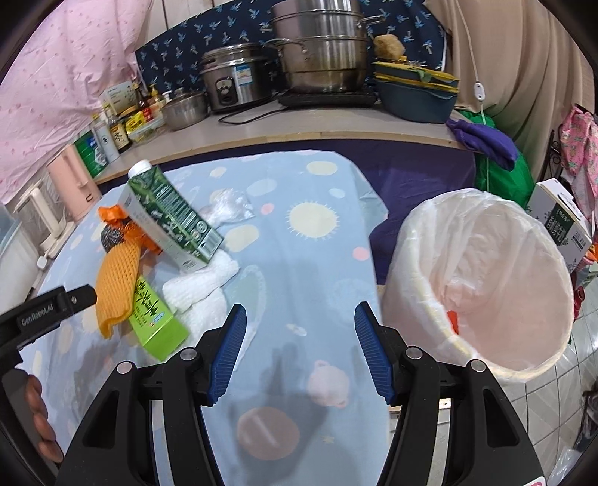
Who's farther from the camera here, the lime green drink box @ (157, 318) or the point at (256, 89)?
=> the point at (256, 89)
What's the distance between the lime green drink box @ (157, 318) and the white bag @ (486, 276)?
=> 0.451 m
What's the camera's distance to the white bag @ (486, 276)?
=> 0.296 m
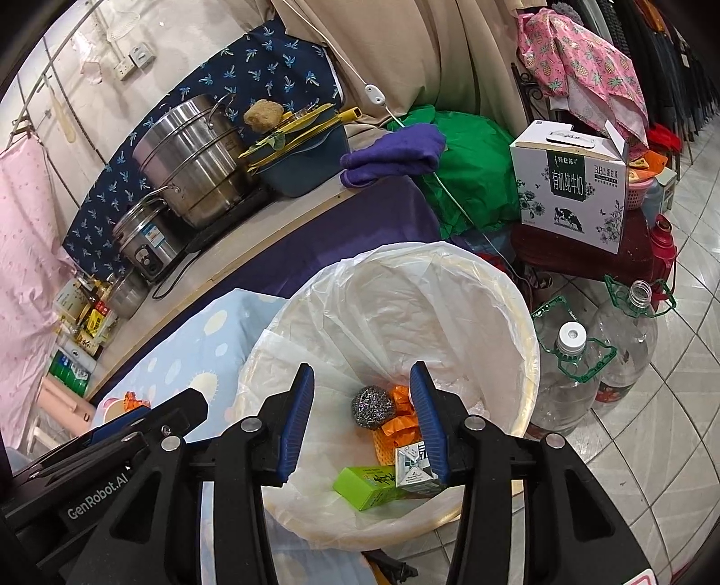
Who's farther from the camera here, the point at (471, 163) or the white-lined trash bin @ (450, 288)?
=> the point at (471, 163)
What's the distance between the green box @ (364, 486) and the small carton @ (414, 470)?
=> 0.052 m
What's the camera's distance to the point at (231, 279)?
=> 0.509 m
